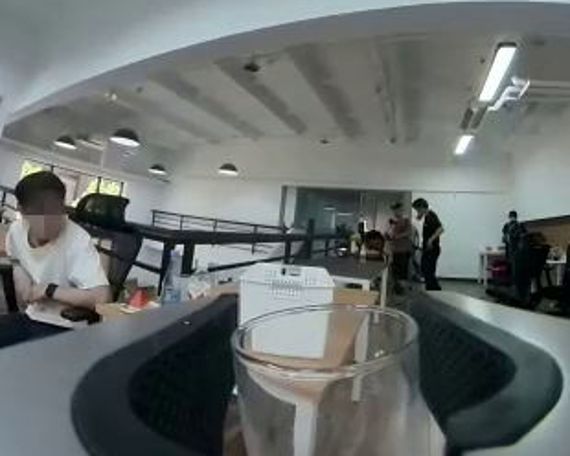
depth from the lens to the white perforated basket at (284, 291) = 76 cm.
